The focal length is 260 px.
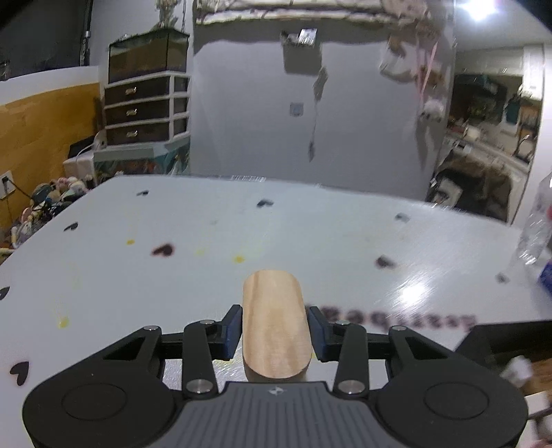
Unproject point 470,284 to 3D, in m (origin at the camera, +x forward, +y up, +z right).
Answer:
(0.295, -0.047, 0.284)

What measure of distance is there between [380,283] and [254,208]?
0.241m

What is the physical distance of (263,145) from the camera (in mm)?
1059

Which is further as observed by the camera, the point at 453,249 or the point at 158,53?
the point at 158,53

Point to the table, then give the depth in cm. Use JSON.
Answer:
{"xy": [310, 234], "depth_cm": 37.3}

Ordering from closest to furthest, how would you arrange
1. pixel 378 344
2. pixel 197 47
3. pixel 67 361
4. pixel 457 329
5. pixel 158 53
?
pixel 378 344 → pixel 67 361 → pixel 457 329 → pixel 158 53 → pixel 197 47

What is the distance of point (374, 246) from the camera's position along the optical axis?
14.07 inches

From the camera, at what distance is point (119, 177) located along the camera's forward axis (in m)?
0.550

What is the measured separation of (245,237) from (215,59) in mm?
965

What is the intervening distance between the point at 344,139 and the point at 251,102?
425 millimetres

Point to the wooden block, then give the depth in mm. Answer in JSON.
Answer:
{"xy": [274, 326], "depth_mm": 127}

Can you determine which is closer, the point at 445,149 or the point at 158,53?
the point at 158,53

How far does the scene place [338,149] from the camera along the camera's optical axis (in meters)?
1.024

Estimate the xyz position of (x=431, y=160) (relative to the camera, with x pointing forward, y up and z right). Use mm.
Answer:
(970, 418, 715)

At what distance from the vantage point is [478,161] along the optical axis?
83.9cm

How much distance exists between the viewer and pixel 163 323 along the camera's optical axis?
22.3 centimetres

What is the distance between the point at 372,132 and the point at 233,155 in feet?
2.044

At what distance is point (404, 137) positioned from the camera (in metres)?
0.941

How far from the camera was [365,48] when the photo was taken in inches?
29.49
